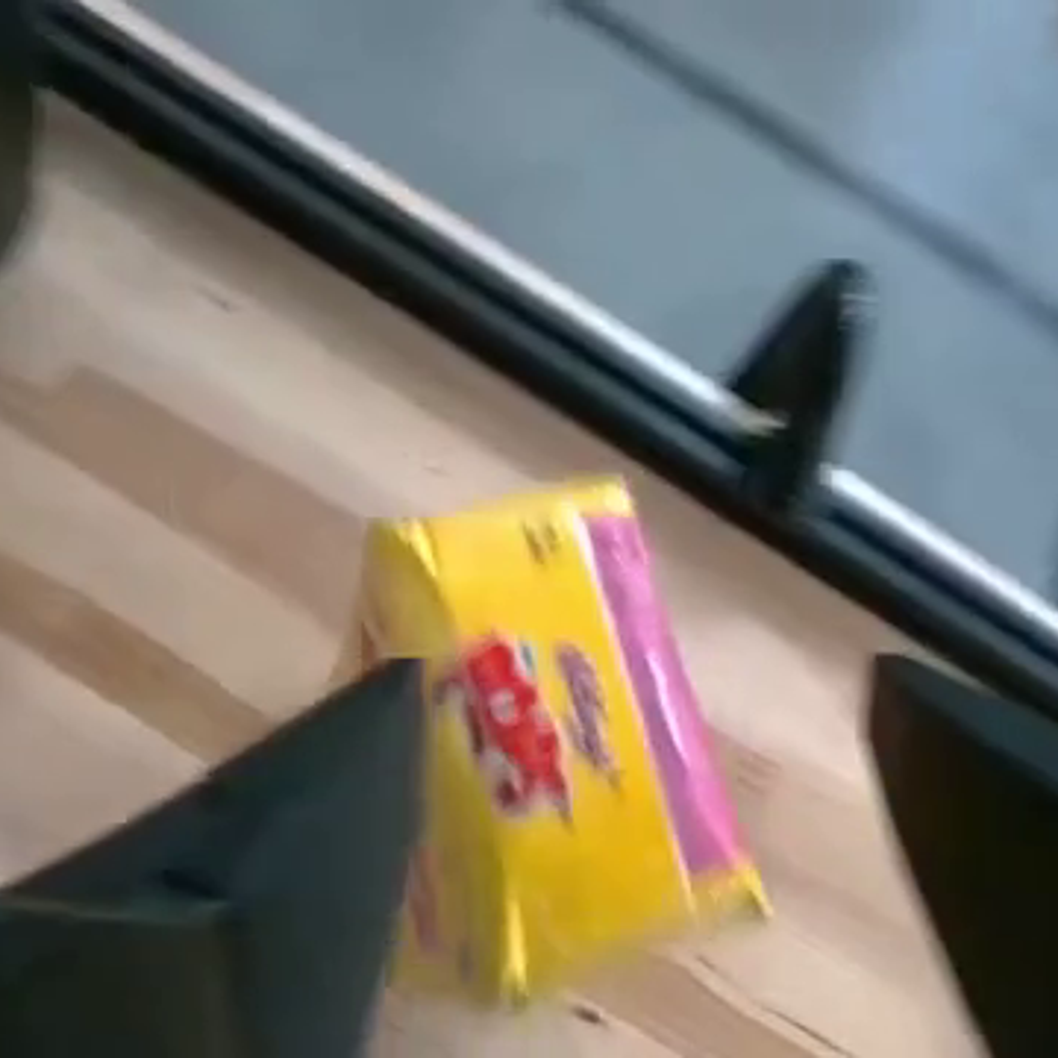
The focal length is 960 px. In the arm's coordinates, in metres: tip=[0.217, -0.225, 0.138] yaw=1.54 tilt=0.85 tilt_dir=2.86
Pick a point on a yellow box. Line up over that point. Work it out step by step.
Yellow box: pixel (548, 733)
Spot straight below the gripper: (597, 750)
Offset right in the picture ≈ -0.007 m
Offset up in the picture ≈ 0.002 m
Picture right, in the arm's axes = (cos(yaw), sin(yaw)) = (cos(1.54), sin(1.54)) = (0.031, 1.000)
Picture up, in the arm's axes = (-sin(yaw), cos(yaw)) = (-1.000, 0.031)
Move = offset right × picture right + offset up × picture up = -0.007 × (0.031, 1.000) + 0.002 × (-1.000, 0.031) = (-0.002, -0.007) m
New position = tip + move = (0.217, -0.225) + (-0.002, -0.007) = (0.215, -0.232) m
Length of the move = √((-0.002)² + (-0.007)²) = 0.007 m
Lined up before the move (within 0.02 m)? 0.007 < 0.02, so yes
